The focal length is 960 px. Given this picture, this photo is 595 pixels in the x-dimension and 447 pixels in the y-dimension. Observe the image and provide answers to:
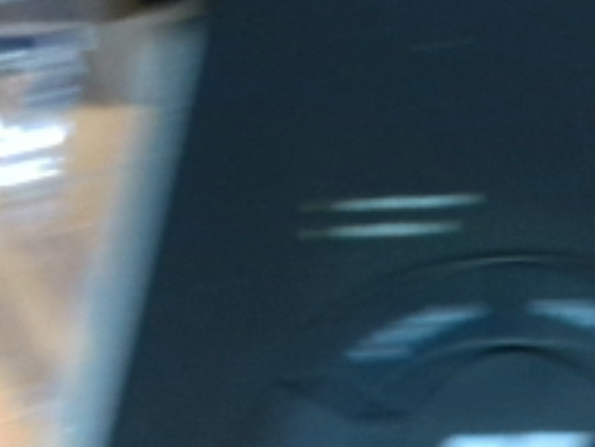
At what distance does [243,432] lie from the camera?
12.4 centimetres

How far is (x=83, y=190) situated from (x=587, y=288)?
12.4 cm

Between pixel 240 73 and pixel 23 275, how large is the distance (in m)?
0.08

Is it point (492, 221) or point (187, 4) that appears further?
point (187, 4)

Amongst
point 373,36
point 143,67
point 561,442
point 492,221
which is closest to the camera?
point 561,442

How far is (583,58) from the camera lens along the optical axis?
156 millimetres

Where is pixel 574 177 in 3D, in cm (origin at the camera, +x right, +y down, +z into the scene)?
(4.2, -0.7, 14.2)

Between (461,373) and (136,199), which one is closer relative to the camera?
(461,373)

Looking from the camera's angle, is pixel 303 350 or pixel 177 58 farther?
pixel 177 58

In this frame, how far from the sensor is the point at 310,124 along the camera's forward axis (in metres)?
0.15

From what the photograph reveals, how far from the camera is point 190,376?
0.13 m

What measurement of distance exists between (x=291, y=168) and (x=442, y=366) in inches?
1.61

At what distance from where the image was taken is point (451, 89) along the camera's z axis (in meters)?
0.15

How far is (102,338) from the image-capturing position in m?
0.14

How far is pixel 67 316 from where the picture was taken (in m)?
0.22

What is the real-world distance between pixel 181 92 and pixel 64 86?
57mm

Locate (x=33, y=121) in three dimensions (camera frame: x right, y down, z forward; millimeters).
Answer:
(-54, -21, 206)

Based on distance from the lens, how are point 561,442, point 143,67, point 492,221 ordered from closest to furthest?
point 561,442, point 492,221, point 143,67

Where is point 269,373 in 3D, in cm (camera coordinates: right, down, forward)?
(-0.4, 2.0, 12.9)

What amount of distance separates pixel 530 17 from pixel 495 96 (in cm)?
1.9

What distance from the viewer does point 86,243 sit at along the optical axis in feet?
0.73

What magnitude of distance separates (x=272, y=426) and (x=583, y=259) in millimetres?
49

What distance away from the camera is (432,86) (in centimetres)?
15.5
